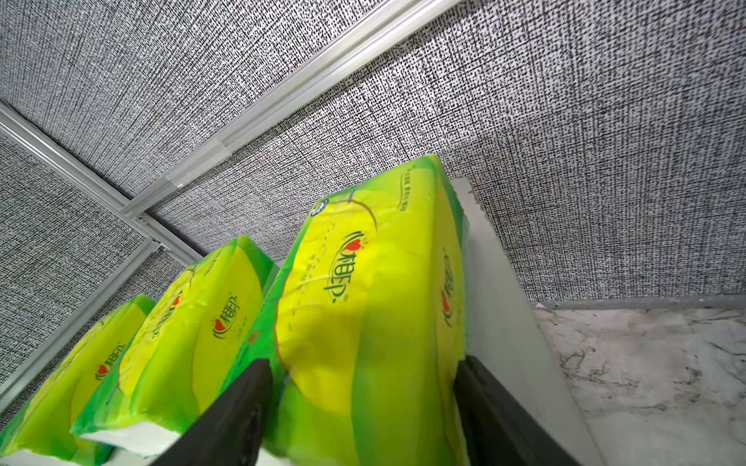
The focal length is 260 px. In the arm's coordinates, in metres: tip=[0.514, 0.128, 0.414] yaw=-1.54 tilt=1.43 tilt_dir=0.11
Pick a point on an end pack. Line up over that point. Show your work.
End pack: at (371, 290)
Going straight down, the gripper lands at: (364, 375)
Offset right in the image ≈ 0.014 m
Offset up in the image ≈ 0.019 m
Image right, in the arm's axes = (cos(yaw), sin(yaw)) = (cos(-1.54), sin(-1.54)) = (0.031, -1.000)
Image up, in the arm's axes = (-sin(yaw), cos(yaw)) = (1.000, 0.031)
Move = offset right × image right + offset up × image up = 0.014 × (0.031, -1.000) + 0.019 × (1.000, 0.031) = (0.019, -0.013) m
New position = tip + move = (0.514, 0.128) + (0.019, -0.013) = (0.533, 0.115) m
Length of the move = √(0.019² + (-0.013)²) = 0.023 m
Lined up to begin with (within 0.02 m)? 0.023 ≥ 0.02, so no
